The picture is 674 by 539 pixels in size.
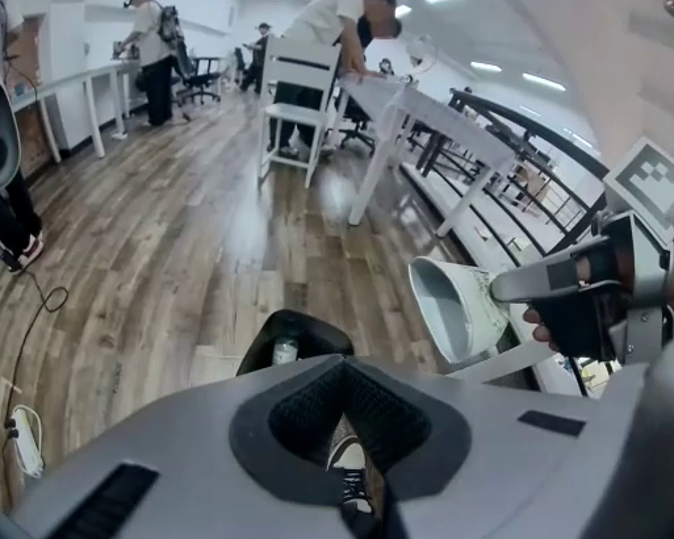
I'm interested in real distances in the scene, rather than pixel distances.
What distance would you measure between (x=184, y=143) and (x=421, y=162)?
7.724 ft

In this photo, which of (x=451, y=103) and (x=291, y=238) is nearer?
(x=291, y=238)

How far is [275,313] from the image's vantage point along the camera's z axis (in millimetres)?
451

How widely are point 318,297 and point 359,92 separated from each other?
3.939ft

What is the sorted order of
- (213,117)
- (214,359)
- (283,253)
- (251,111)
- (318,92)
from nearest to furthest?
(214,359) → (283,253) → (318,92) → (213,117) → (251,111)

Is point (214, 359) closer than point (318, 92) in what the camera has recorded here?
Yes

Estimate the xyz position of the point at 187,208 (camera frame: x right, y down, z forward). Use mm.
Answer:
(-808, -320, 906)

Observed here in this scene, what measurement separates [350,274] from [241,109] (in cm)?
306.7

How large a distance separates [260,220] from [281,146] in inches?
36.06

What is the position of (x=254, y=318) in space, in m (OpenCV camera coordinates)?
(-0.297, 0.178, 0.682)

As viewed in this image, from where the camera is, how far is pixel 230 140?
152.9 cm

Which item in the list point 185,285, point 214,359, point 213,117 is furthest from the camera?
point 213,117

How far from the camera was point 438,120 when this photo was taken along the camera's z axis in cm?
66.3

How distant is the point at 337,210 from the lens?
120.5 cm

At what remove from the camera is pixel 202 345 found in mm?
577

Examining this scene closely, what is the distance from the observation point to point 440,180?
1.93 m

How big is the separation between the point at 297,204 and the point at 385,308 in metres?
0.78

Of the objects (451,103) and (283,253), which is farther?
(451,103)

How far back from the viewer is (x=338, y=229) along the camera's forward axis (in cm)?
109.4

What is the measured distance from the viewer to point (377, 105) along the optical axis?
72.1cm

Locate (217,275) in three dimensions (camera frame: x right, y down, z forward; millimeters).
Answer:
(-482, 27, 742)

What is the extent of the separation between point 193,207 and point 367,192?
0.94m

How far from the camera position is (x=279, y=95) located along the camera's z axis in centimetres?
110.9
